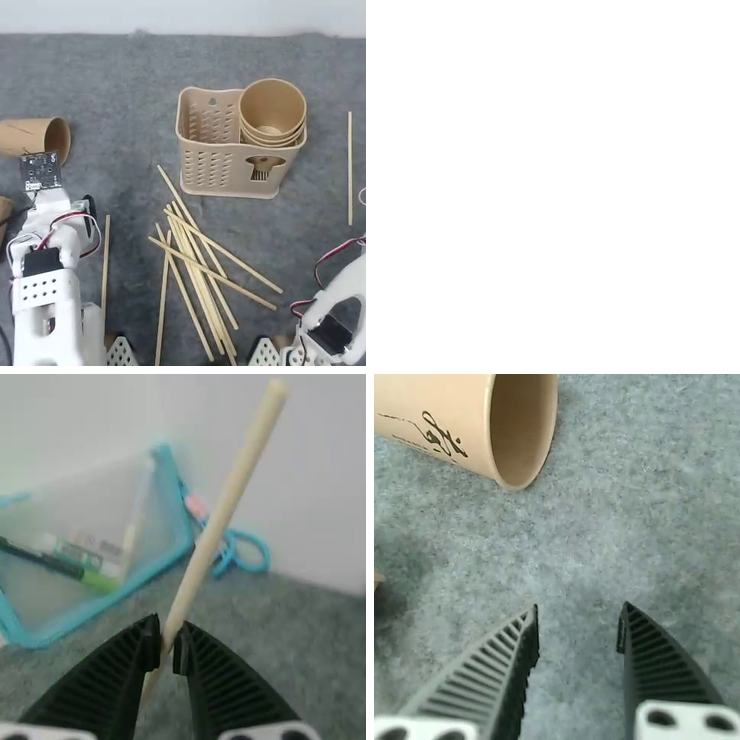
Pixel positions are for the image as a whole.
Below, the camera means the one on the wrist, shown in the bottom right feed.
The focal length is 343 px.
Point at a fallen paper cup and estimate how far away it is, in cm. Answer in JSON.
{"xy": [454, 420], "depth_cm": 14.8}
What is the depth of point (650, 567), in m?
0.18
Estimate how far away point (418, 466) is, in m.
0.20
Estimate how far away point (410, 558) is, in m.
0.18
